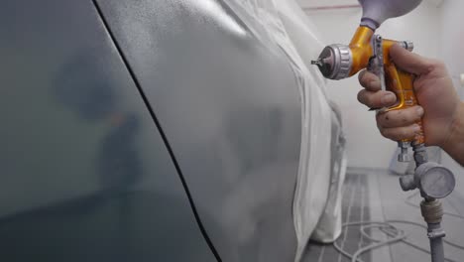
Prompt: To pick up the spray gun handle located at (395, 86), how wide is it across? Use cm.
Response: About 3.4 cm

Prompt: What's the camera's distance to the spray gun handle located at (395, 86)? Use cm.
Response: About 47.8 cm

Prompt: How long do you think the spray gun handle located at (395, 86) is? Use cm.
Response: About 14.0 cm

